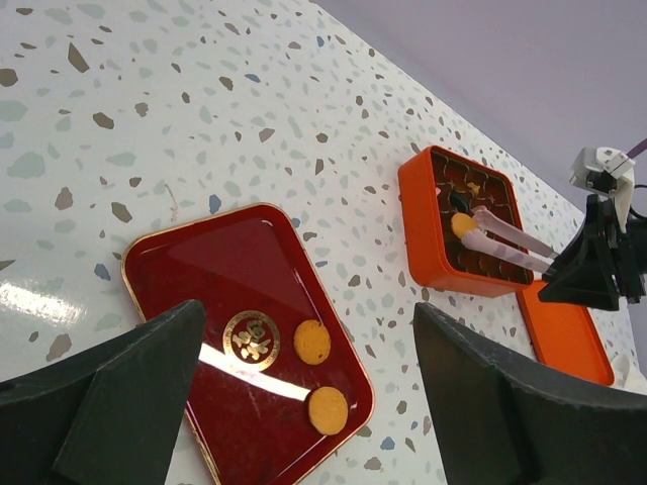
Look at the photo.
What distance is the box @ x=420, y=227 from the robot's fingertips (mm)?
377 mm.
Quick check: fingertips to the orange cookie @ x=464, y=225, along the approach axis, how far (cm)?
That'd be 25.2 cm.
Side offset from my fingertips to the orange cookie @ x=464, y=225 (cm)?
17.2 cm to the right.
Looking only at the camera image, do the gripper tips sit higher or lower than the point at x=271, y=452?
In the camera image, the gripper tips appear higher than the point at x=271, y=452.
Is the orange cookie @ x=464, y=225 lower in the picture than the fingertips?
Nope.
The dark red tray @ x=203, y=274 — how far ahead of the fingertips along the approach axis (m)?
0.140 m along the approach axis.
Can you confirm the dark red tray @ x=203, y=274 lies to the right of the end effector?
Nope
